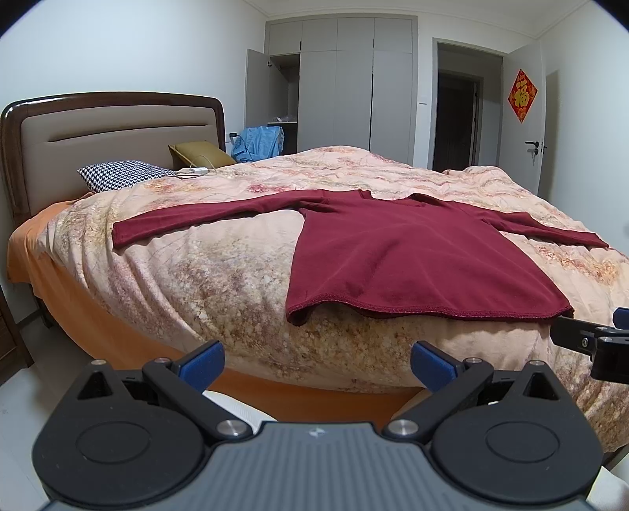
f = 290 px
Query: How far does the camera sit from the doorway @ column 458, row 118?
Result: Approx. 3725 millimeters.
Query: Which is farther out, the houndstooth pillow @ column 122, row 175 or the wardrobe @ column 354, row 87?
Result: The wardrobe.
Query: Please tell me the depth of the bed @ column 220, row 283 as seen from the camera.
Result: Approx. 387 millimeters.
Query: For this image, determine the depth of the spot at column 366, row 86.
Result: Approx. 2659 millimeters.
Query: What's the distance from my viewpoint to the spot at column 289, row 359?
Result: Approx. 354 millimeters.
